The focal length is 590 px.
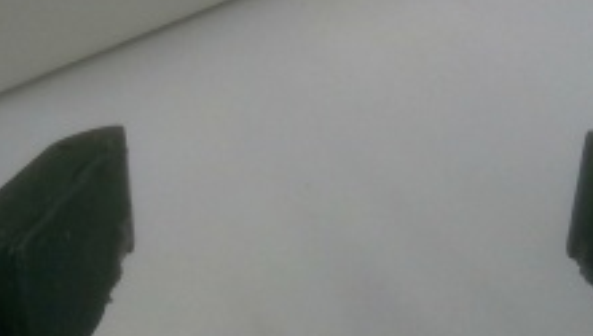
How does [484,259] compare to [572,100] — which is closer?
[484,259]

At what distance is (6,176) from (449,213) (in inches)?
7.39

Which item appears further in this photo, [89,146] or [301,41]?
[301,41]

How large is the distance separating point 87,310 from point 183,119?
0.19 meters

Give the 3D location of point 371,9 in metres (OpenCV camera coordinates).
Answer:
(0.041, -0.086, 0.311)

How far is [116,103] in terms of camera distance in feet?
0.91

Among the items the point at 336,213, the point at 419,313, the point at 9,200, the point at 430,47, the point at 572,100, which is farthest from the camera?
the point at 430,47

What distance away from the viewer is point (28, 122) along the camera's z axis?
0.27 metres

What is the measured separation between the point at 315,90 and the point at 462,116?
0.07 meters

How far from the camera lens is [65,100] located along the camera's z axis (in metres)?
0.28

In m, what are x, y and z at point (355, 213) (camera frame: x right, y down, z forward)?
(0.023, 0.018, 0.233)

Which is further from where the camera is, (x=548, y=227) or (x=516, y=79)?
(x=516, y=79)

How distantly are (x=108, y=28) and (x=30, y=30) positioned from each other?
3.7cm

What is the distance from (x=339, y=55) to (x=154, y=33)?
101 millimetres

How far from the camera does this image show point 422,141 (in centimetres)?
25.3

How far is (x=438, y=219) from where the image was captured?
22.9 centimetres

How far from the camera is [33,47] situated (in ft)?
0.89

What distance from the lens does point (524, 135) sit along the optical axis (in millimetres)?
252

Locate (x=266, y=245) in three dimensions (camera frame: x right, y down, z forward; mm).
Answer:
(-11, 29, 226)

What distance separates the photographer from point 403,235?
22.5cm

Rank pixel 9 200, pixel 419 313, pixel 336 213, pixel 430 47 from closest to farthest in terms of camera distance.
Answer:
1. pixel 9 200
2. pixel 419 313
3. pixel 336 213
4. pixel 430 47

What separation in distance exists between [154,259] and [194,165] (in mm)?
46

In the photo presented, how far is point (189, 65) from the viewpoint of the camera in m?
0.29
